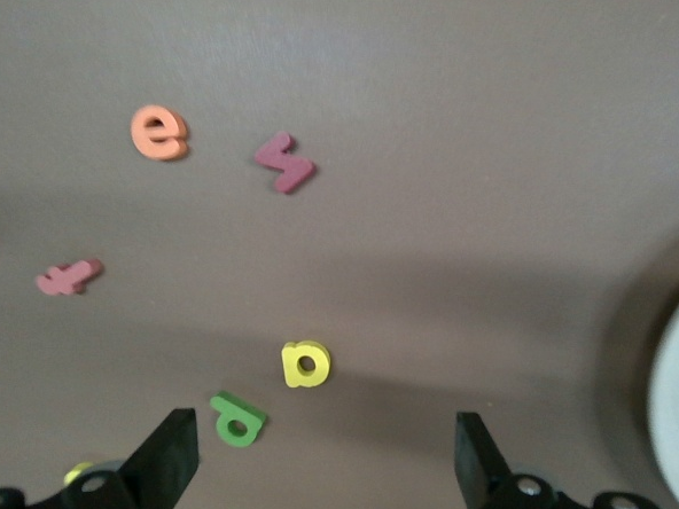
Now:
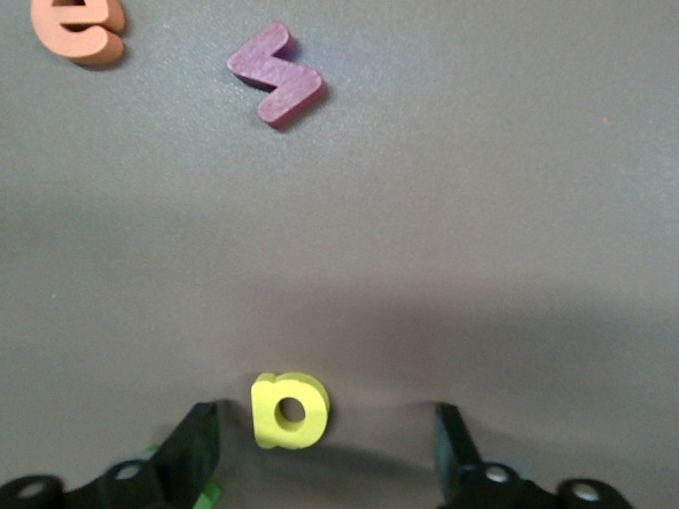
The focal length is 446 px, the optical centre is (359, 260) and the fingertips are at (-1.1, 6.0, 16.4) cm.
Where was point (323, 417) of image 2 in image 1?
[326, 367]
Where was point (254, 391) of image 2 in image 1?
[283, 353]
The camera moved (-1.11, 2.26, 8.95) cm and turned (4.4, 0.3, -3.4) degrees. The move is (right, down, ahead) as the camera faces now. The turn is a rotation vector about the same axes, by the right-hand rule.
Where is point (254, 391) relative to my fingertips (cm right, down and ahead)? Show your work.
Match in image 1: (283, 353)
Lens distortion: small
Corrected for the turn = (283, 353) rotated by (-4.4, -0.3, 3.4) degrees = (273, 385)
Disparity in x = 273 − 254 = 19 px
Pixels from centre = 273 − 359 = -86 px
Depth = (focal length × move right − pixels from centre × move ahead) / disparity = (446 × (-1.11) − (-86) × 8.95) / 19 = (-495.06 − (-769.7)) / 19 = 274.64 / 19 = 14.5 cm
Right of the camera = (x − centre x) × depth / focal length = (254 − 359) × 14.5 / 446 = -3.4 cm
Down from the camera = (y − centre y) × depth / focal length = (391 − 260) × 14.5 / 446 = 4.3 cm
From the fingertips = (right, down, depth) − fingertips = (-3.4, 4.3, 14.5) − (-1.1, 6.0, 16.4) = (-2.3, -1.7, -1.9) cm
Between the fingers? no
